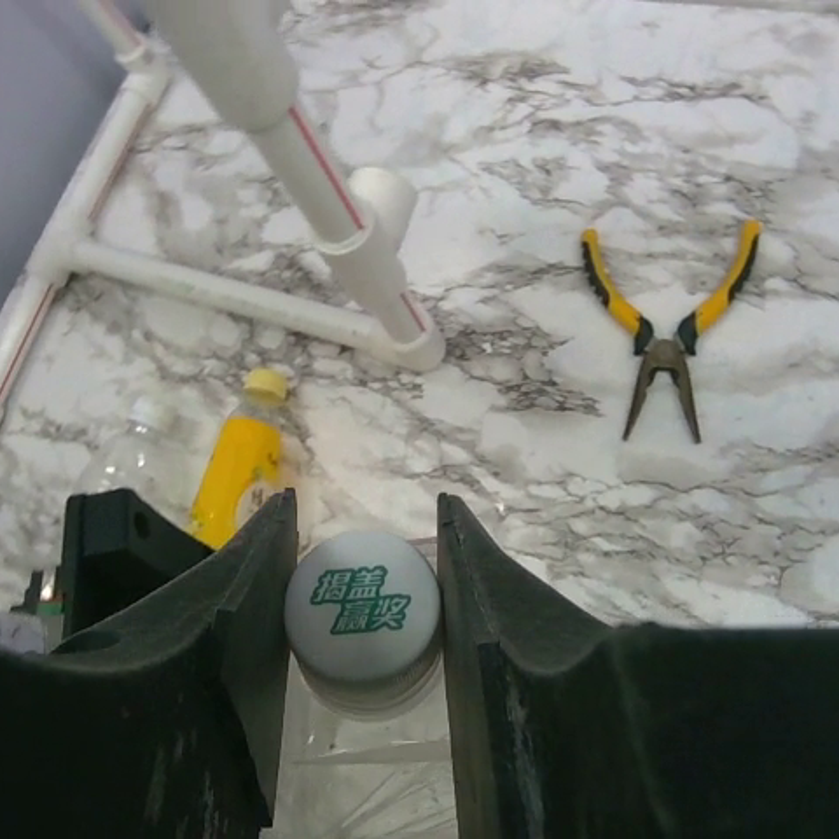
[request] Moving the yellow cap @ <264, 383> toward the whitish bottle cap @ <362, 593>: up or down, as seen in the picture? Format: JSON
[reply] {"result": "down"}
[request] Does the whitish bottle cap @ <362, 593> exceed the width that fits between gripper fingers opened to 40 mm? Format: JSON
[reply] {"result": false}
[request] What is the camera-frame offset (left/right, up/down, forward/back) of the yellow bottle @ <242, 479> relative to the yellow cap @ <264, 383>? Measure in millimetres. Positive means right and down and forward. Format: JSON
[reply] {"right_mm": -6, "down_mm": 65, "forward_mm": -46}
